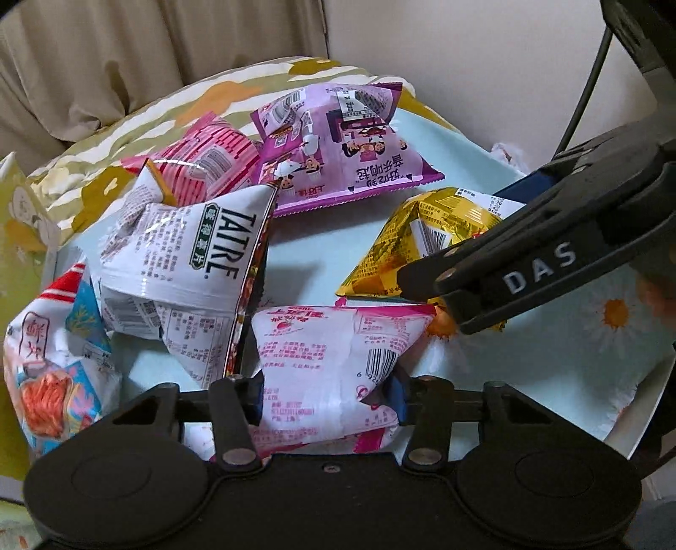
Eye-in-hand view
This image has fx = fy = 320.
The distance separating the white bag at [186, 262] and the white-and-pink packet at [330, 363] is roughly 7.4 centimeters.
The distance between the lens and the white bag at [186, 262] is 12.4 centimeters.
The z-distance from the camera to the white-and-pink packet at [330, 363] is 11.5 centimeters.
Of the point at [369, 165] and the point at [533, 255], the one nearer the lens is the point at [533, 255].
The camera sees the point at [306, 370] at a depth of 11.2 centimeters.
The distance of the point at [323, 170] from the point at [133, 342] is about 16.4 centimeters.
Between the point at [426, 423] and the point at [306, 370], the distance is 5.1 centimeters.
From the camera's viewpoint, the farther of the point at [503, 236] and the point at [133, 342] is the point at [133, 342].
